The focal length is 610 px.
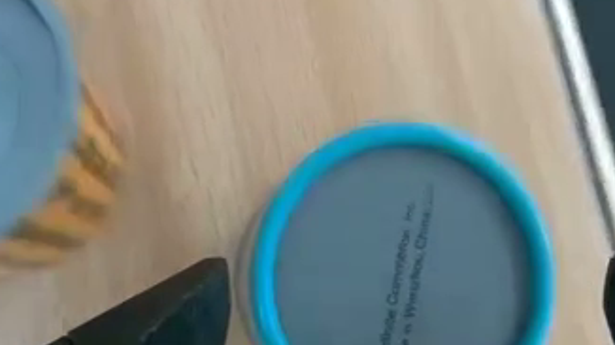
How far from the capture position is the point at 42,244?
0.476 ft

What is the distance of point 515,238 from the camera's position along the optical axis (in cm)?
13.3

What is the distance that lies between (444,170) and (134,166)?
3.45 inches

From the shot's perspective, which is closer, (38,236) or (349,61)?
(38,236)

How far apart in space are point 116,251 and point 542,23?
0.500 ft

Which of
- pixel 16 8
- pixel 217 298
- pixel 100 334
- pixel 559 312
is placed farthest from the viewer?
pixel 559 312

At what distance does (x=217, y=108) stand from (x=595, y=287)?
0.426ft

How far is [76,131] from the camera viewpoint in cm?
12.0

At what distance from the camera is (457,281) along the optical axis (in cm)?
12.9

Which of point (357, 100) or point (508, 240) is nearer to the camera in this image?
point (508, 240)

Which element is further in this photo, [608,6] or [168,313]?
[608,6]

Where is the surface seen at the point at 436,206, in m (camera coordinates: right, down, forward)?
(0.028, 0.007, 0.131)

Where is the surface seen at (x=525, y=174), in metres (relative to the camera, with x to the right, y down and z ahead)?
(0.070, 0.001, 0.191)

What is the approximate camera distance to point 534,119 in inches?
7.66

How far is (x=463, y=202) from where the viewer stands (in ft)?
0.434

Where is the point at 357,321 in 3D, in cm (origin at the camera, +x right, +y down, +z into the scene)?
(1.0, 3.0, 12.4)

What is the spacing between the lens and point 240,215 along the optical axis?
176 mm

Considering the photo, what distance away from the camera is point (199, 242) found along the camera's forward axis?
17.4 cm

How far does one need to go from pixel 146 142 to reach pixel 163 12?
0.039 meters

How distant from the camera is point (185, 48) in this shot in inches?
7.19

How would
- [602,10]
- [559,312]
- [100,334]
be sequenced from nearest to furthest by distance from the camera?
[100,334], [559,312], [602,10]

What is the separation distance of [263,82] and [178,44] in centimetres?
2.6

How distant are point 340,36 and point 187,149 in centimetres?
5.8
